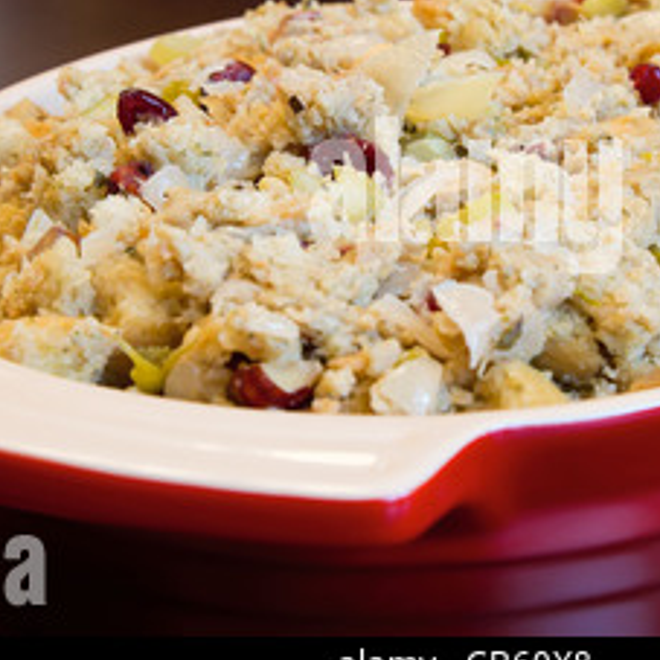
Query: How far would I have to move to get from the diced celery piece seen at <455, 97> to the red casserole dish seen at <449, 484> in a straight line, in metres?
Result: 0.151 metres
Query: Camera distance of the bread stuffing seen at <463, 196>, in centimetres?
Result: 53.1 centimetres
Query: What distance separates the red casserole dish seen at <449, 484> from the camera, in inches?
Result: 17.4 inches
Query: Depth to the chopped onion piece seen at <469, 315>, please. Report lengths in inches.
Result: 18.9 inches
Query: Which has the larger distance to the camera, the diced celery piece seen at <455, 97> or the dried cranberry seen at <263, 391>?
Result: the diced celery piece
